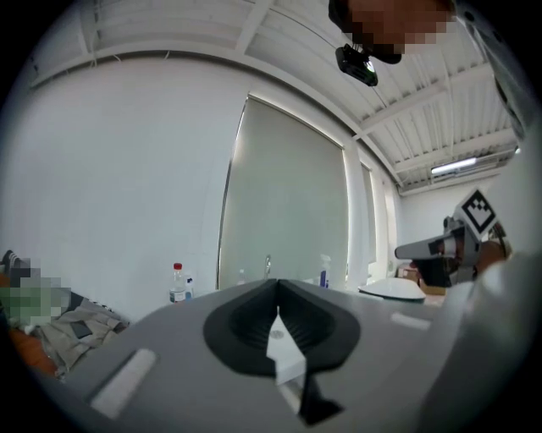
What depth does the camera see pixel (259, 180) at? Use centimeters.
Roughly 98.4 centimeters from the viewpoint.
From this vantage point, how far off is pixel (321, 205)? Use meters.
It's about 1.282 meters away.
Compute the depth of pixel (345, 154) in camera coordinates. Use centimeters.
165.7 centimeters.
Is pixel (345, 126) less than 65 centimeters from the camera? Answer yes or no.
No
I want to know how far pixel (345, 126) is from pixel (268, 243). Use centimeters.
About 200.7 centimeters.
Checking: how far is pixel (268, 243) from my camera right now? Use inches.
Maybe 37.9 inches.
